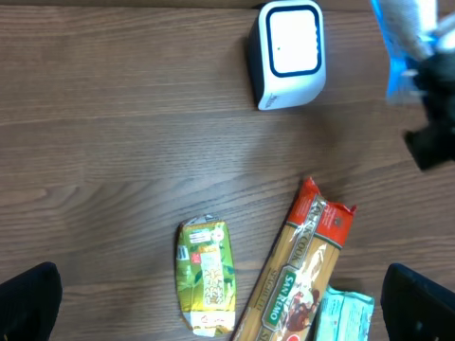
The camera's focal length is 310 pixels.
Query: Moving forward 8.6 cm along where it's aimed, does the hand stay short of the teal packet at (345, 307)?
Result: yes
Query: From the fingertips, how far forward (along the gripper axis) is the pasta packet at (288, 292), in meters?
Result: 0.205
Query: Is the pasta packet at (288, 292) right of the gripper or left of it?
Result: right
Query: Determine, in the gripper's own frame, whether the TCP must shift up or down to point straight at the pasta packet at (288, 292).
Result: down
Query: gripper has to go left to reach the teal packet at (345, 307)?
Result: no
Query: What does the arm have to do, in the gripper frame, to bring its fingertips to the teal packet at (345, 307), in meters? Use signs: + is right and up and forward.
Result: 0.167, -0.264, 0.211
